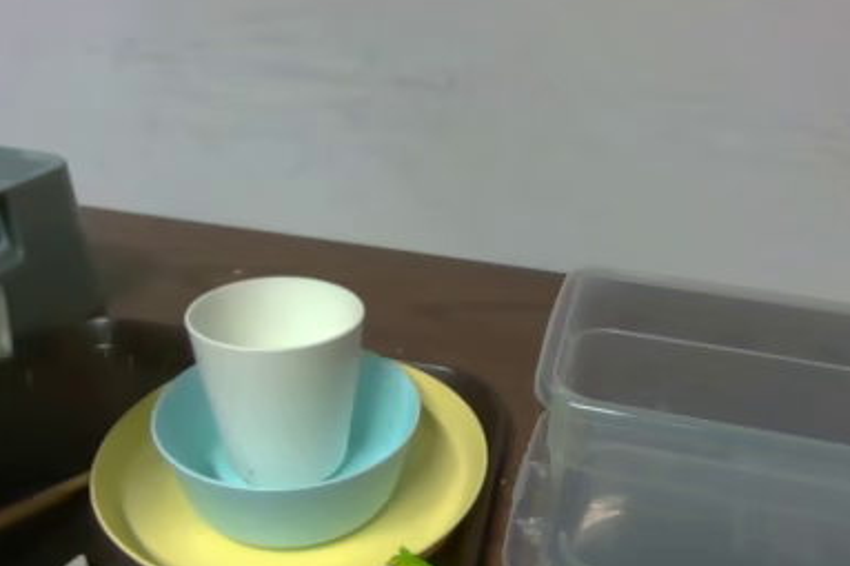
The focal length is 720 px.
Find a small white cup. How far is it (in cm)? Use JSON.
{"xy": [276, 325], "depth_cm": 34.5}
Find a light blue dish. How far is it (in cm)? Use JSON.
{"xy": [265, 518], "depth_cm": 30.1}
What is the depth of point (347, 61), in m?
0.558
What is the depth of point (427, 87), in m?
0.556
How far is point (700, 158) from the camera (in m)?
0.544
